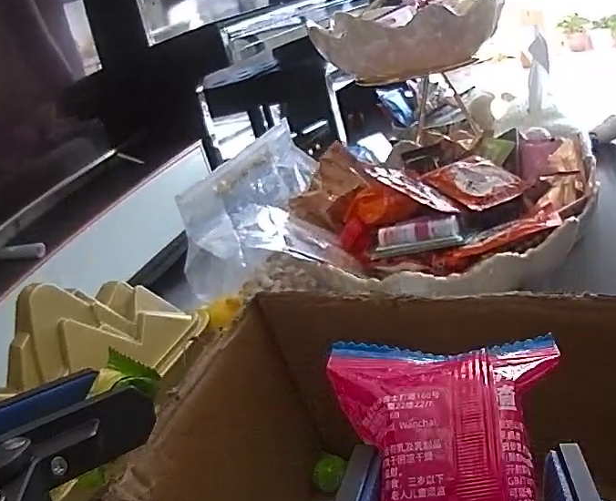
[request] From where this photo was taken, how far away is the spot at pixel (557, 480)?
[reply] 0.3 feet
[request] how far away is the spot at pixel (399, 289) from the spot at pixel (84, 150)
[reply] 5.6 feet
[request] What is the depth value of the spot at pixel (117, 130)?
[reply] 6.2 feet
[request] How distant is the spot at pixel (72, 283) from the spot at pixel (117, 130)?
[reply] 2.4 feet
